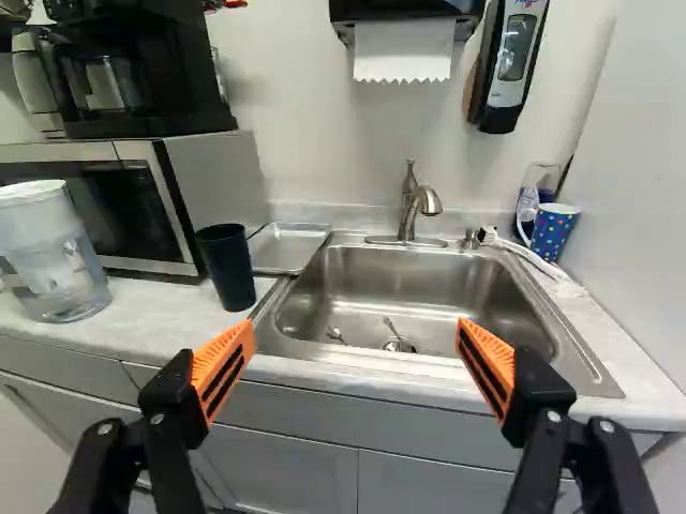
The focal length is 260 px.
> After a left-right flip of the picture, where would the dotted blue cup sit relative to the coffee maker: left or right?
Left.
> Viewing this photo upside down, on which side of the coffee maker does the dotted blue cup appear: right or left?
Left.
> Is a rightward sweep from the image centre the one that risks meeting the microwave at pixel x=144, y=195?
No.
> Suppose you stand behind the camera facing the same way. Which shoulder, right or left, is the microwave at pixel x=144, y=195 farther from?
Right.
